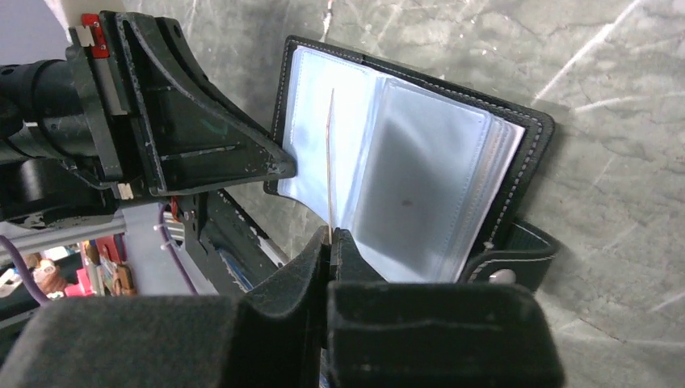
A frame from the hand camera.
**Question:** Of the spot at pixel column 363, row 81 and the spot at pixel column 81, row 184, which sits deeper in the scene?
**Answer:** I'd go with the spot at pixel column 81, row 184.

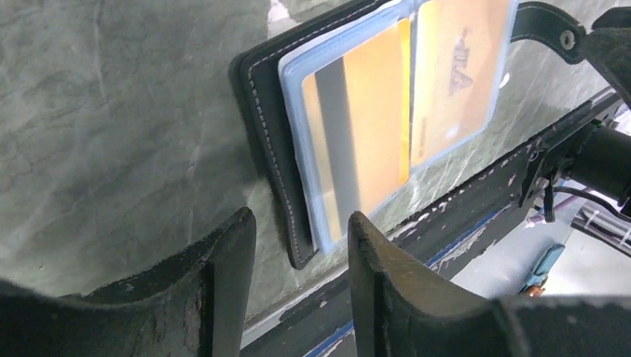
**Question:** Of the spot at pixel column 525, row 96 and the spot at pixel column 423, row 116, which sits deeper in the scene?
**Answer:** I'd go with the spot at pixel column 525, row 96.

